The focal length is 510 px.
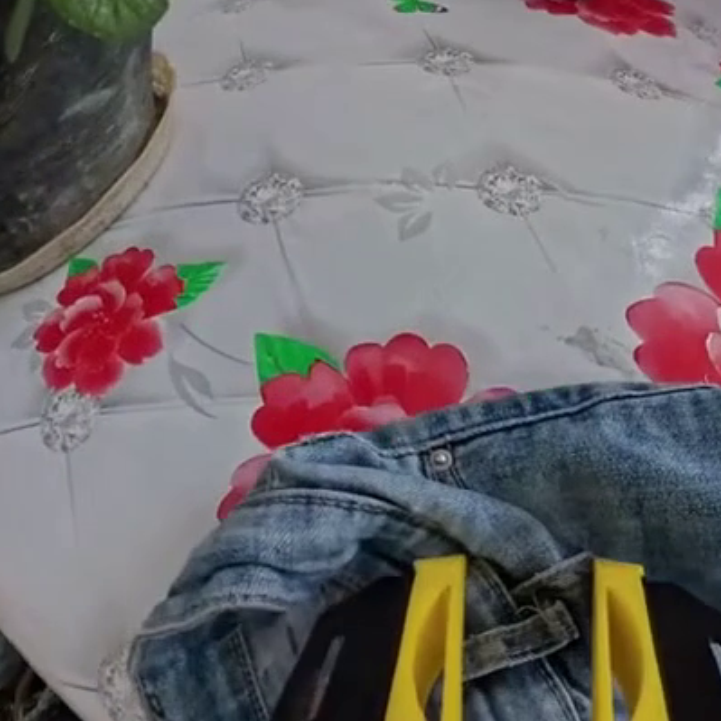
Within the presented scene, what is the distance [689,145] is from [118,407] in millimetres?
340

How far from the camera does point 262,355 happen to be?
0.769 feet

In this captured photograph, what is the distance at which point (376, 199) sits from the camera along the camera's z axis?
0.873ft

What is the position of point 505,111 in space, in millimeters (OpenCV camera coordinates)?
(71, -151, 290)

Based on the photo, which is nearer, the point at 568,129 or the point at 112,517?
the point at 112,517

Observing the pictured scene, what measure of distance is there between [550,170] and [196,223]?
0.183 meters

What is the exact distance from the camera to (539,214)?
252mm

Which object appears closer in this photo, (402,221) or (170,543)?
(170,543)

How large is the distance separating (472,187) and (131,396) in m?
0.188

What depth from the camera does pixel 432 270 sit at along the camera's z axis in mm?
243

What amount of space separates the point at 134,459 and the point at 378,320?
121 millimetres

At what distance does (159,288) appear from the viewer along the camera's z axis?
0.859ft

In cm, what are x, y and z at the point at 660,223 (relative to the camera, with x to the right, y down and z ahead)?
(14.9, -8.4, 24.5)

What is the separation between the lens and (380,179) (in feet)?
0.893

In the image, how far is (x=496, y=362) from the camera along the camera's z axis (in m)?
0.219

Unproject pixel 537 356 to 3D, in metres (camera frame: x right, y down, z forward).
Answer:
(0.076, -0.004, 0.218)

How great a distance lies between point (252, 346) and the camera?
0.237 metres

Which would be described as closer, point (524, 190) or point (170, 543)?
point (170, 543)

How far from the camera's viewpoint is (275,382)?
0.227 metres

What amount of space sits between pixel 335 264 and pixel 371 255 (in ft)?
0.056

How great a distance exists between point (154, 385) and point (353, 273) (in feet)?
0.332
